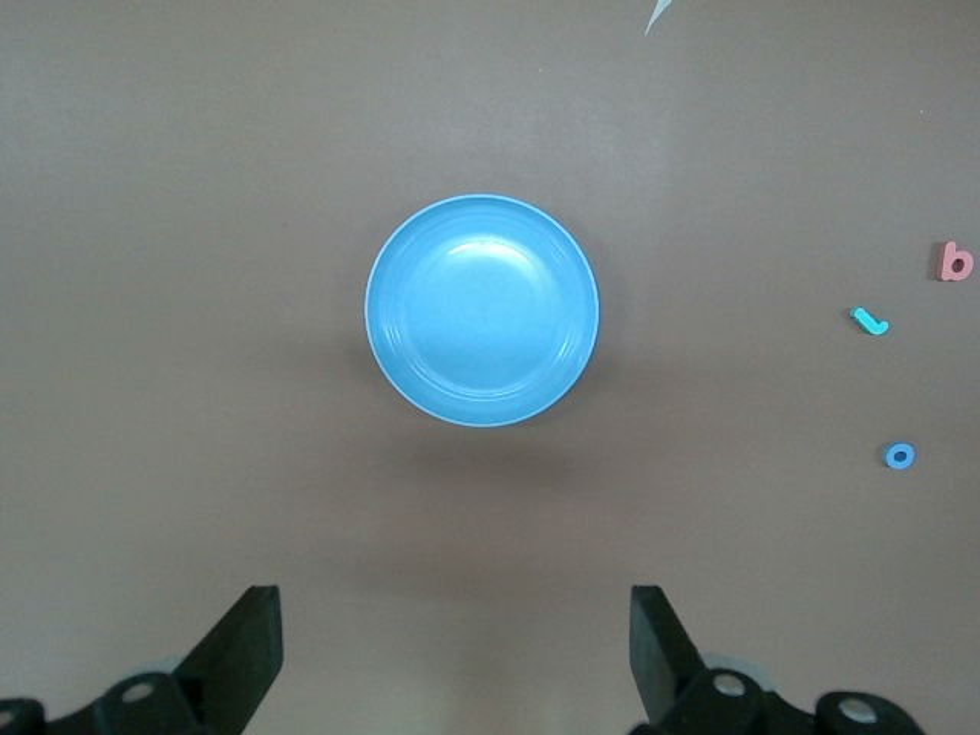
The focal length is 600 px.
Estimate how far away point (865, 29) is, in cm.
46.6
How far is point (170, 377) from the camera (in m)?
0.548
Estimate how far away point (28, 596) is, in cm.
60.4
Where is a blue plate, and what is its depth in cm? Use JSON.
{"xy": [481, 305], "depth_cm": 51.7}
